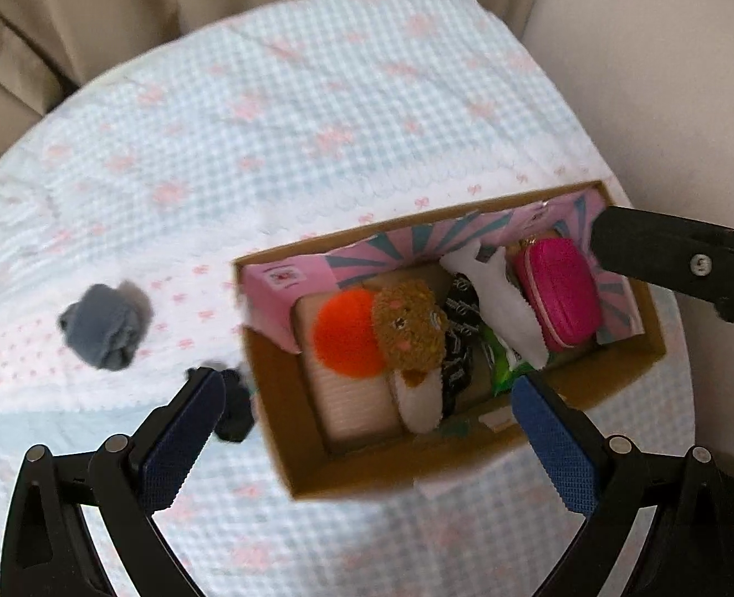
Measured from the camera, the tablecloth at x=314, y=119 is 13.5 inches away.
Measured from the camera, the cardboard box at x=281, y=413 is 9.0 inches away.
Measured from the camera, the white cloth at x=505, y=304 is 9.9 inches away.
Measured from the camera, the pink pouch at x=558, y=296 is 9.8 inches away.
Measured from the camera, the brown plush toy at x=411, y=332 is 9.3 inches away.
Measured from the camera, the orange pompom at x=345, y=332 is 10.5 inches away.
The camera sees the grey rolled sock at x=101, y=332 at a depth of 10.2 inches.
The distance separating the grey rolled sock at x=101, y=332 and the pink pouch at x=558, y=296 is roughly 16.4 inches.
